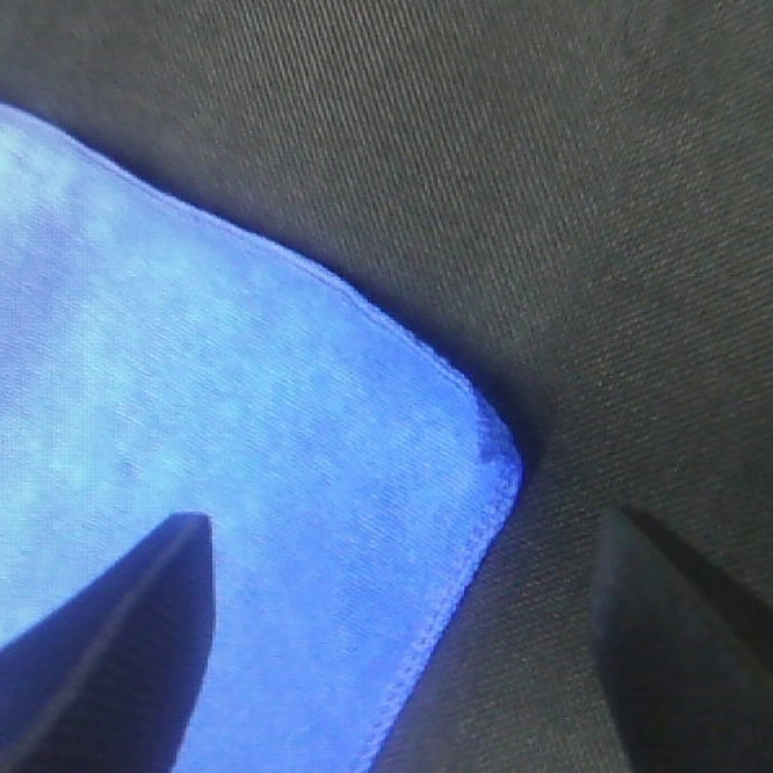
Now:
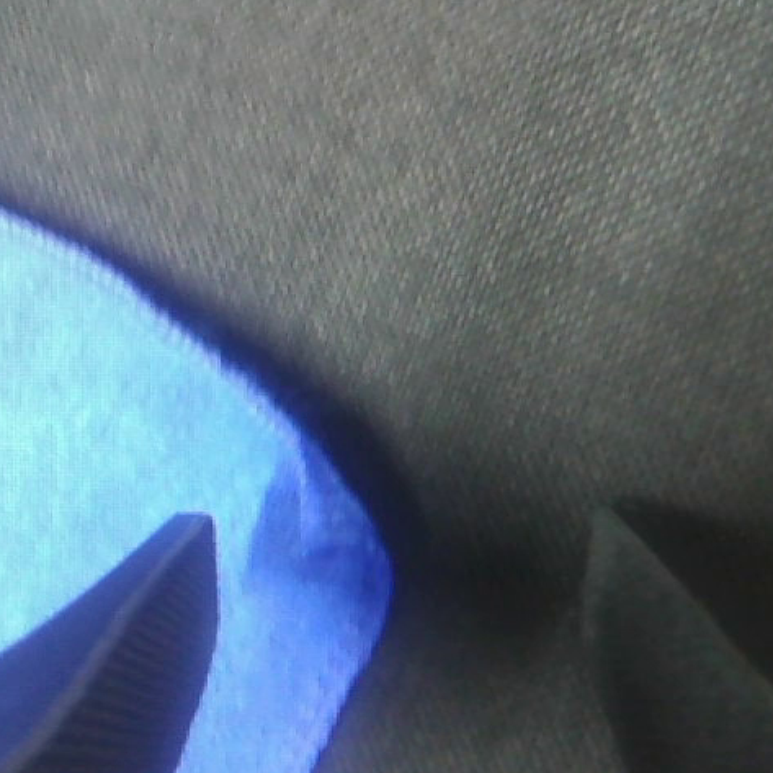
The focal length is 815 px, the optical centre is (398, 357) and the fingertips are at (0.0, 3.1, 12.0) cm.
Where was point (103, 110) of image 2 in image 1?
[329, 172]
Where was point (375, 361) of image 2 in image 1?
[510, 342]
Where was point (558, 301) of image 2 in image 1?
[633, 308]
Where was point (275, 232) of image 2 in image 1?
[444, 257]
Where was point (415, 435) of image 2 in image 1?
[536, 389]
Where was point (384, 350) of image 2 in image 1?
[517, 335]
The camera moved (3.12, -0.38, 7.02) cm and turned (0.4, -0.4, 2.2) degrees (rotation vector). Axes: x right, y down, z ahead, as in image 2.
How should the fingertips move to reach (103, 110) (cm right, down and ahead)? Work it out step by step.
Same point in image 1: (329, 172)
Lens distortion: small
Without the rotation = (329, 172) rotated by (-0.4, 0.4, -2.2) degrees = (328, 181)
Disparity in x = 328 - 103 = 225 px
Pixels from centre = 328 - 398 = -70 px
Depth = (focal length · move right - pixels from centre · move ahead) / disparity = (815 · 3.12 - (-70) · 7.02) / 225 = (2542.8 - (-491.4)) / 225 = 3034.2 / 225 = 13.5 cm
Right of the camera = (x - centre x) · depth / focal length = (103 - 398) · 13.5 / 815 = -4.9 cm
Down from the camera = (y - centre y) · depth / focal length = (110 - 357) · 13.5 / 815 = -4.1 cm
Offset = (right, down, depth) - fingertips = (-4.9, -4.1, 13.5) - (0.0, 3.1, 12.0) = (-4.9, -7.2, 1.5) cm
If I closed now, would that point be between the fingertips? no
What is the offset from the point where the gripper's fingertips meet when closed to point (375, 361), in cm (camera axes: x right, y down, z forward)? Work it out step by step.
Same point in image 1: (510, 342)
Lens distortion: small
Without the rotation = (510, 342) rotated by (-0.4, 0.4, -2.2) degrees = (515, 343)
Disparity in x = 515 - 375 = 140 px
Pixels from centre = 515 - 398 = 117 px
Depth = (focal length · move right - pixels from centre · move ahead) / disparity = (815 · 3.12 - 117 · 7.02) / 140 = (2542.8 - 821.34) / 140 = 1721.46 / 140 = 12.3 cm
Right of the camera = (x - centre x) · depth / focal length = (375 - 398) · 12.3 / 815 = -0.3 cm
Down from the camera = (y - centre y) · depth / focal length = (361 - 357) · 12.3 / 815 = 0.1 cm
Offset = (right, down, depth) - fingertips = (-0.3, 0.1, 12.3) - (0.0, 3.1, 12.0) = (-0.3, -3.0, 0.3) cm
If I closed now, would that point be between the fingertips? no
